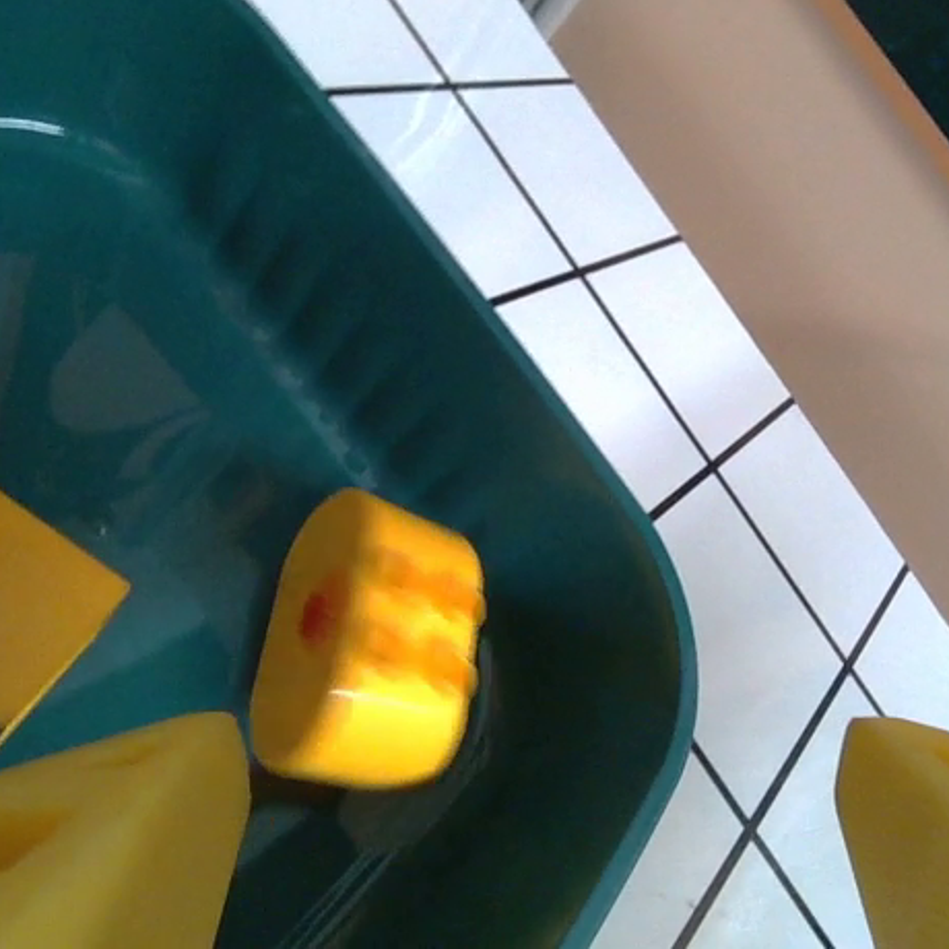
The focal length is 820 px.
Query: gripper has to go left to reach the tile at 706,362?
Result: no
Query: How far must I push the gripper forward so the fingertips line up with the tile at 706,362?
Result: About 29.1 cm along the axis.
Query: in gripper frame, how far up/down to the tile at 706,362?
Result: It's 5.6 cm down in the gripper's frame.
